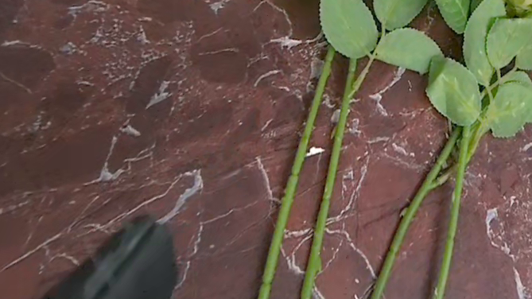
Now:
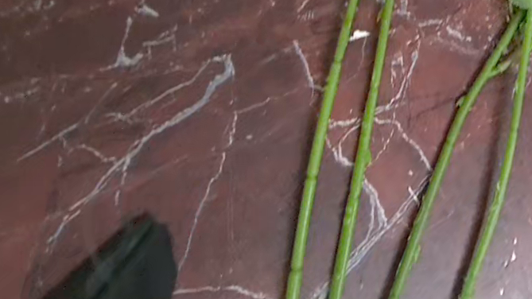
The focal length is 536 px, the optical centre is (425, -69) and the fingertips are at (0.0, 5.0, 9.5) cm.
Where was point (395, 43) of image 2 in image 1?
[346, 158]
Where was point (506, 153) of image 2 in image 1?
[443, 261]
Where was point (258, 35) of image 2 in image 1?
[226, 152]
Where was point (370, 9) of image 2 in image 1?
[325, 128]
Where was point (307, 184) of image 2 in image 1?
[262, 290]
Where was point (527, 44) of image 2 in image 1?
[463, 158]
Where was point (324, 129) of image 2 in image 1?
[280, 238]
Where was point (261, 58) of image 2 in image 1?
[226, 173]
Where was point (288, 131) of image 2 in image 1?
[247, 241]
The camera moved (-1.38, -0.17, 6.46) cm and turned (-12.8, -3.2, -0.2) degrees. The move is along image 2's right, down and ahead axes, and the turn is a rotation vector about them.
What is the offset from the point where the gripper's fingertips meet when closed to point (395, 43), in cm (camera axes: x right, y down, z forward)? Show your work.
Match in image 1: (346, 158)
Lens distortion: small, but non-square pixels can throw off triangulation
Estimated depth ≈ 29.0 cm
Right of the camera ≈ -1.6 cm
Down from the camera ≈ 5.7 cm
From the fingertips = (right, down, depth) − fingertips = (-1.6, 5.7, 29.0) − (0.0, 5.0, 9.5) = (-1.6, 0.7, 19.5) cm
Would closing now pinch that exact spot? no
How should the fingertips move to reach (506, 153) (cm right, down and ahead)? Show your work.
Match in image 1: (443, 261)
Lens distortion: small, but non-square pixels can throw off triangulation
Estimated depth ≈ 28.1 cm
Right of the camera ≈ 4.2 cm
Down from the camera ≈ 10.9 cm
From the fingertips = (right, down, depth) − fingertips = (4.2, 10.9, 28.1) − (0.0, 5.0, 9.5) = (4.2, 5.9, 18.6) cm
Would closing now pinch that exact spot? no
